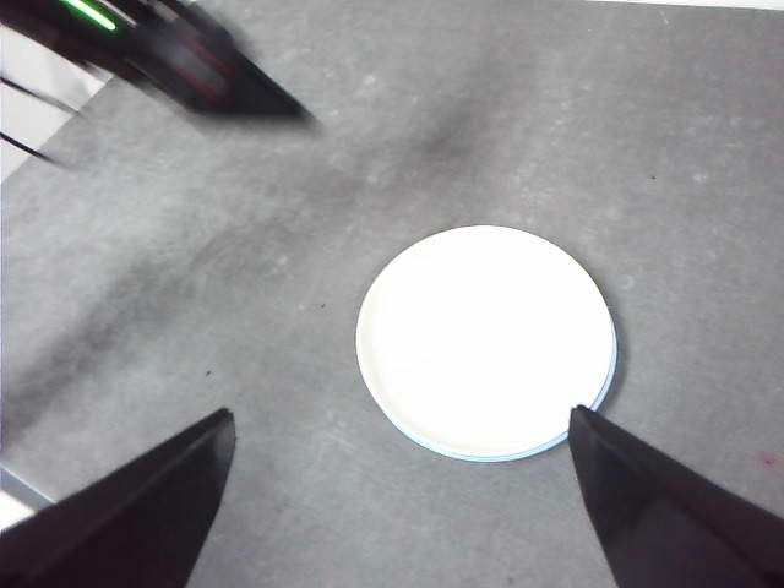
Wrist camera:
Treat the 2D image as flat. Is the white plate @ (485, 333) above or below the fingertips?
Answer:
In the 2D image, the white plate @ (485, 333) is above the fingertips.
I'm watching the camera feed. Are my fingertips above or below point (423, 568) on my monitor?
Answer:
In the frame, the fingertips are above point (423, 568).
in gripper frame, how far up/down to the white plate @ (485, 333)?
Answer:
It's 13.2 centimeters down in the gripper's frame.
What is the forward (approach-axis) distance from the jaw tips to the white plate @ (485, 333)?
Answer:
32.3 centimeters or so.
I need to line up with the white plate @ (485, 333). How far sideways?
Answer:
Looks like 7.2 centimeters to the right.
